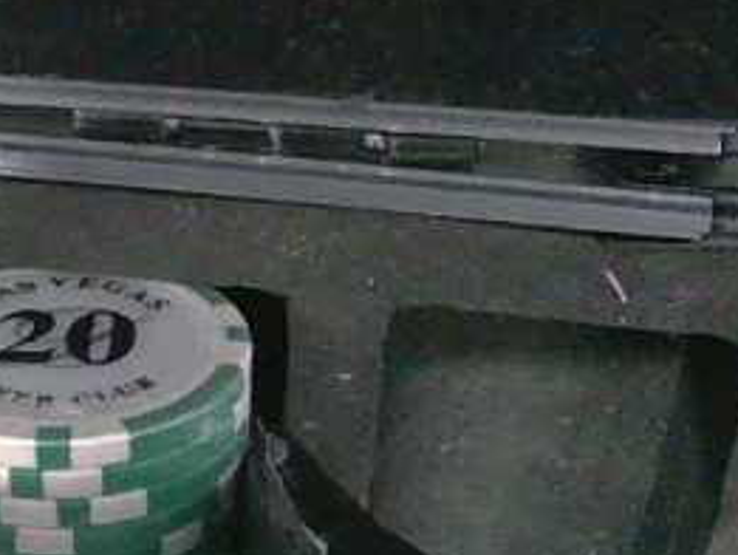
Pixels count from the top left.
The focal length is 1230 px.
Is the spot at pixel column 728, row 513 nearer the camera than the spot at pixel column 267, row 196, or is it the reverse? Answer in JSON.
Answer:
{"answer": "spot at pixel column 267, row 196"}
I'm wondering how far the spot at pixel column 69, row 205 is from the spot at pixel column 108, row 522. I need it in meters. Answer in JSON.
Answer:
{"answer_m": 0.037}
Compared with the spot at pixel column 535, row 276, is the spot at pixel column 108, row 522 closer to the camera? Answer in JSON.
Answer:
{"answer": true}
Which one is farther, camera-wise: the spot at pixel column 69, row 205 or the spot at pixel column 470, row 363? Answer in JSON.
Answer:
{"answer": "spot at pixel column 470, row 363"}
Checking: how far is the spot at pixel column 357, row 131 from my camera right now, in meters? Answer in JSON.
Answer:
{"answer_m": 0.132}
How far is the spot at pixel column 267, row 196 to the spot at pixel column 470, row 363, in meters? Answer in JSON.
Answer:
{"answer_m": 0.047}
